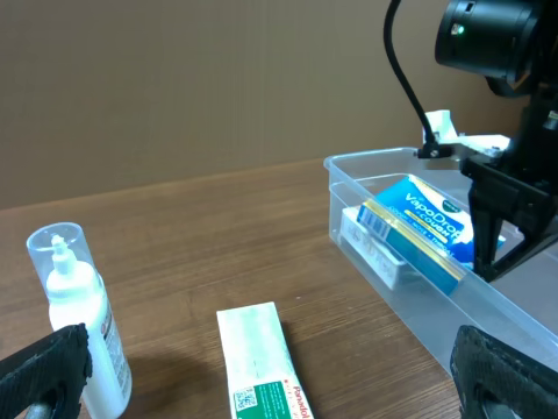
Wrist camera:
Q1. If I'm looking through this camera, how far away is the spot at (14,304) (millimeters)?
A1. Close to 359 millimeters.

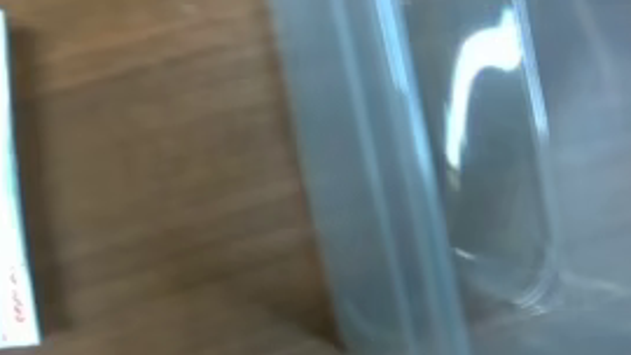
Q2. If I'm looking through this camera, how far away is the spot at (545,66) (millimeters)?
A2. Close to 363 millimeters.

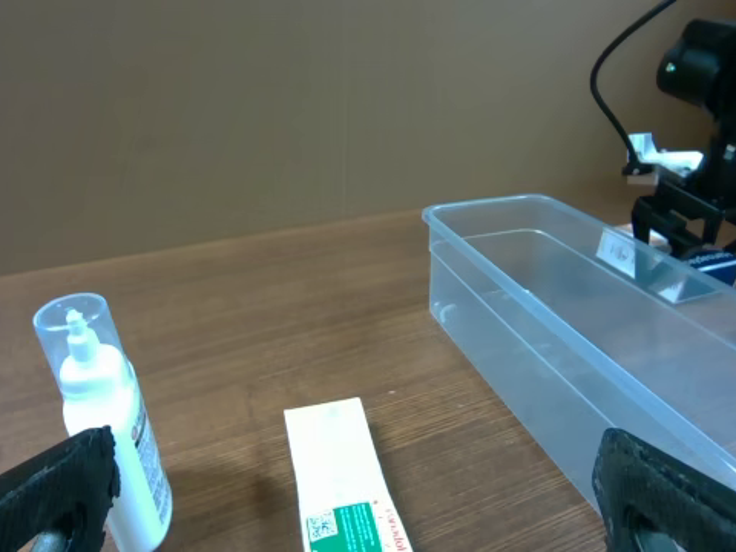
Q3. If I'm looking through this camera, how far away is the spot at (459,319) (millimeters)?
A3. Close to 416 millimeters.

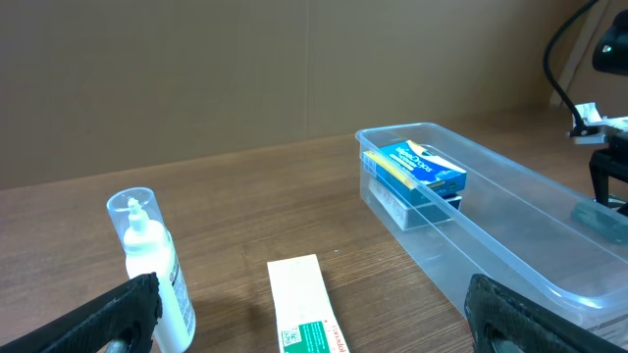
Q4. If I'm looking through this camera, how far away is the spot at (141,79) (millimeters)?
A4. Close to 499 millimeters.

